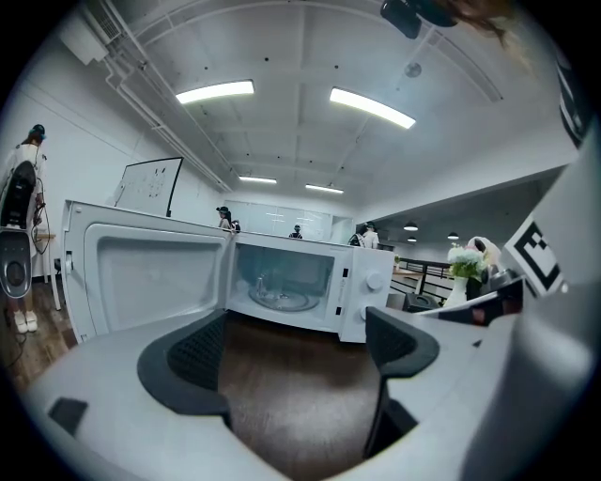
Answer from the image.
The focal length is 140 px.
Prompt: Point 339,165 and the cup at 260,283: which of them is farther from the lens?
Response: point 339,165

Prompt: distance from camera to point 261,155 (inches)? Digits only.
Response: 172.7

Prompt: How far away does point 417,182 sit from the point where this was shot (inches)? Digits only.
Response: 105.0

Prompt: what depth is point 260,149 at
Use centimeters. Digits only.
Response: 406.5

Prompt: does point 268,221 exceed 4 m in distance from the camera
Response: yes

